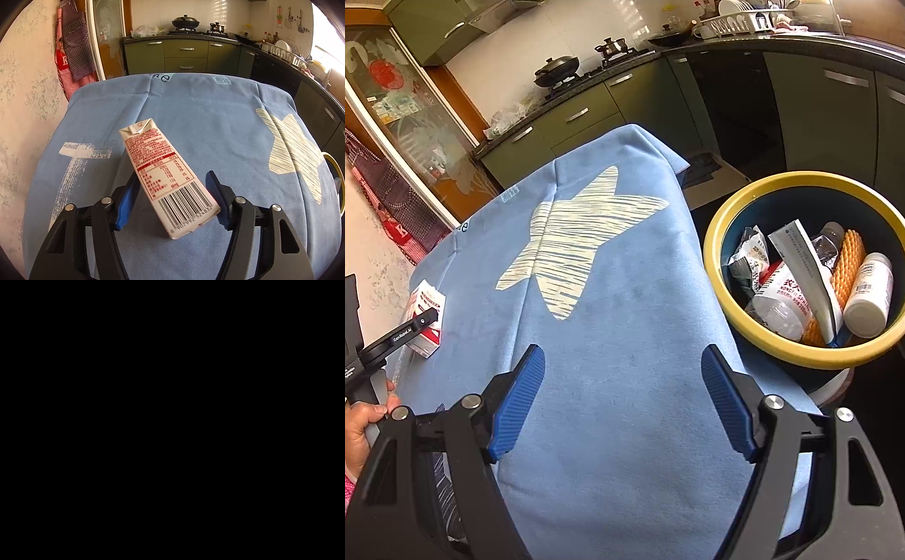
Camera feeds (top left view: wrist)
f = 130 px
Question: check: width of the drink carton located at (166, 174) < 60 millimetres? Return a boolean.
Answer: True

